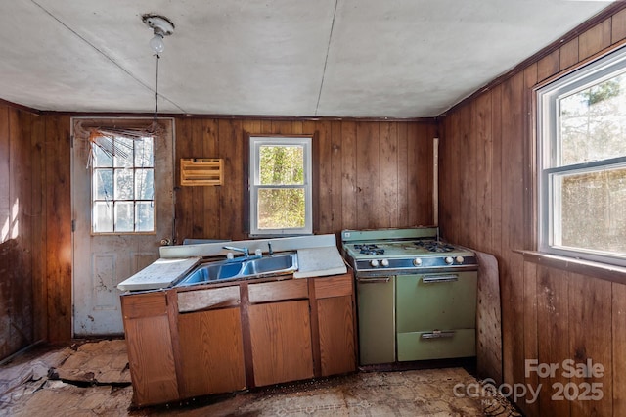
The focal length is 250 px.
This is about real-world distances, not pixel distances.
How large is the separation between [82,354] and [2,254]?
3.68 feet

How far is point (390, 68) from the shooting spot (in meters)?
1.75

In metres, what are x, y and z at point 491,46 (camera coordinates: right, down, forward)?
(1.06, -0.96, 1.50)

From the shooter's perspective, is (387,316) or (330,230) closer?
(387,316)

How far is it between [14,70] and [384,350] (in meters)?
3.39

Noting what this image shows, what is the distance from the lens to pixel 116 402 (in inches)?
69.6

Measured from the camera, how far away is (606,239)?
51.1 inches

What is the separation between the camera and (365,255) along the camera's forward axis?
209cm

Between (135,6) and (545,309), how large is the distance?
2744 millimetres

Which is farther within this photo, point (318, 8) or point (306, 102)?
point (306, 102)

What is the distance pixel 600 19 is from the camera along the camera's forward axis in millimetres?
1232

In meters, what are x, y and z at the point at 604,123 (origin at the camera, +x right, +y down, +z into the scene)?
(1.50, -0.44, 1.30)

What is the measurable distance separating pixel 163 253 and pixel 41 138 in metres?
1.75

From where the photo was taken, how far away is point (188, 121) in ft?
8.68

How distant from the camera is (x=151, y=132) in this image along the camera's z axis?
2.59 m

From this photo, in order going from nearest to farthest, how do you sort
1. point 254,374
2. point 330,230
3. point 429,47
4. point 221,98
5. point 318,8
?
point 318,8
point 429,47
point 254,374
point 221,98
point 330,230

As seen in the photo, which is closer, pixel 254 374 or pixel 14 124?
pixel 254 374

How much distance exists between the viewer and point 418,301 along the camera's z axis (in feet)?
6.63

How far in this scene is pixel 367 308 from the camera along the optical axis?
6.56ft

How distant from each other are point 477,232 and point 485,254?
0.24 metres

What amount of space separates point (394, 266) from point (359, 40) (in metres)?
1.57

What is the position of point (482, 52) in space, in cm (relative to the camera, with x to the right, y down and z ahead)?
(105, -97, 156)

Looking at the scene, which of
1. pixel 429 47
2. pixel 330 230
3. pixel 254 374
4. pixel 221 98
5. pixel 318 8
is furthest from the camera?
pixel 330 230
